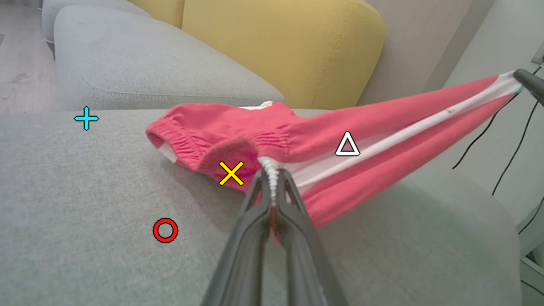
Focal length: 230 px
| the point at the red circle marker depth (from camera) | 156 millimeters |
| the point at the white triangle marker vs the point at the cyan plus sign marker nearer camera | The point at the white triangle marker |
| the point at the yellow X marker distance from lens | 168 millimeters |
